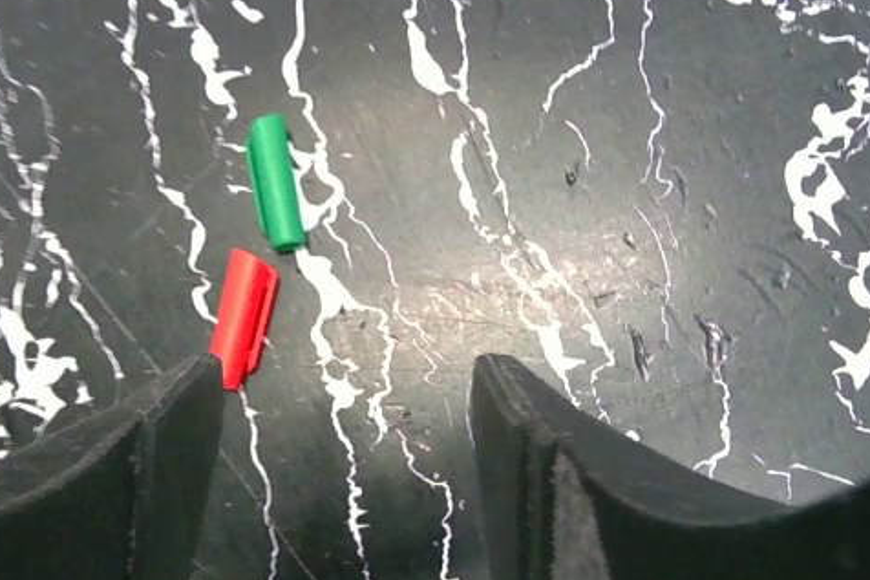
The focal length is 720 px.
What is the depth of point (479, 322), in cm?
21.8
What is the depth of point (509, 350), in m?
0.22
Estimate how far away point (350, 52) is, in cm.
23.7
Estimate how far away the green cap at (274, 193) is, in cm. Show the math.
Physical size ≈ 4.3 cm
Opposite edges: (262, 117), (284, 251)
Apparent size = √((284 − 262)² + (251 − 117)²) = 136 px
Distance = focal length × physical size / apparent size = 720 × 4.3 / 136 = 22.8 cm
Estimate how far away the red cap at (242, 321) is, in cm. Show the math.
Physical size ≈ 1.5 cm
Opposite edges: (218, 315), (265, 327)
Apparent size = √((265 − 218)² + (327 − 315)²) = 49 px
Distance = focal length × physical size / apparent size = 720 × 1.5 / 49 = 22.0 cm
